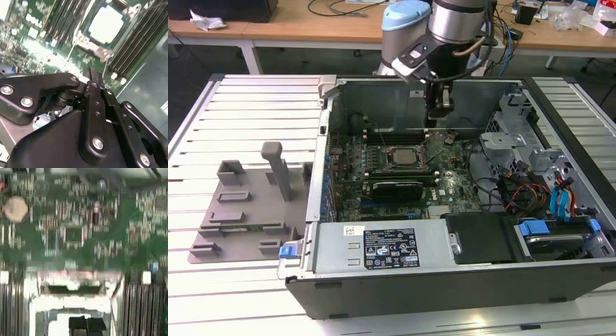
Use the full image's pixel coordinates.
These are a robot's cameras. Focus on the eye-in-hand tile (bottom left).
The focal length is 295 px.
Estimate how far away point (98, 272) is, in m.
0.256
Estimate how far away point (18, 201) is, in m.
0.243
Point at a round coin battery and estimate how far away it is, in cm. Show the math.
Pixel: (15, 208)
Opposite edges: (8, 218), (23, 198)
Size in pixels = sqrt((23 - 8)^2 + (218 - 198)^2) = 25 px
Real size: about 2.1 cm
Depth = focal length * real size / size in pixels = 295 * 2.1 / 25 = 24.8 cm
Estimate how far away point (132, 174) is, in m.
0.263
